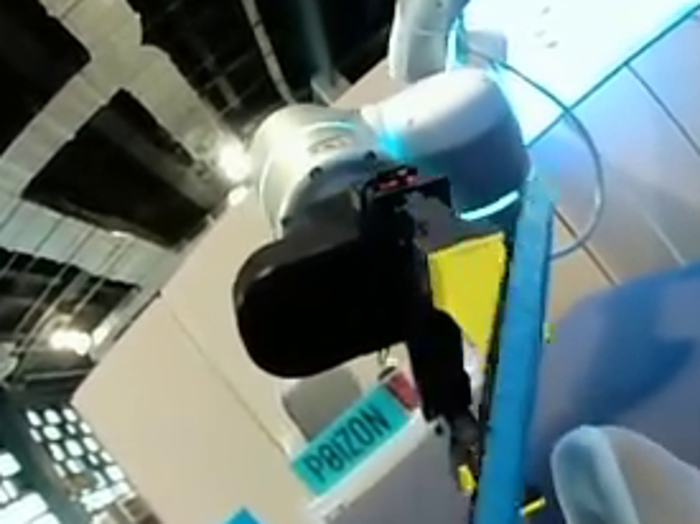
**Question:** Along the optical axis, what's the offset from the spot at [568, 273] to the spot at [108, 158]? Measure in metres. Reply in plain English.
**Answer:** 4.31 m, approximately.

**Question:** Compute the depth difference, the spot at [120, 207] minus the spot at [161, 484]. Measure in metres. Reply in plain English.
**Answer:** It's 4.71 m deeper.

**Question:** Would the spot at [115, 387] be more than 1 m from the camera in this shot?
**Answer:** yes

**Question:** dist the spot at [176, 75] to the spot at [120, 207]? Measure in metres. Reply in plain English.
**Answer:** Best guess: 2.11 m.

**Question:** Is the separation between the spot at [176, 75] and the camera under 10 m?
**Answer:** yes

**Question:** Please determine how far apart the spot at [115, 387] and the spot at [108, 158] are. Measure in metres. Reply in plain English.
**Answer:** Close to 4.79 m.

